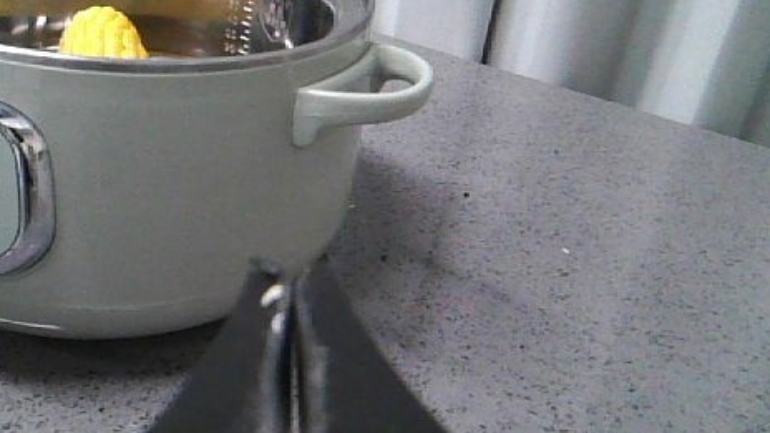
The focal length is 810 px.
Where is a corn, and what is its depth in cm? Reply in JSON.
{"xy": [98, 30], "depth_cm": 41.6}
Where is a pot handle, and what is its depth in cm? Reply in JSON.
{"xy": [327, 102], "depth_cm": 30.6}
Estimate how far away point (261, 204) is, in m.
0.321
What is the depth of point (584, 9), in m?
0.670
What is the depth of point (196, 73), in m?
0.282
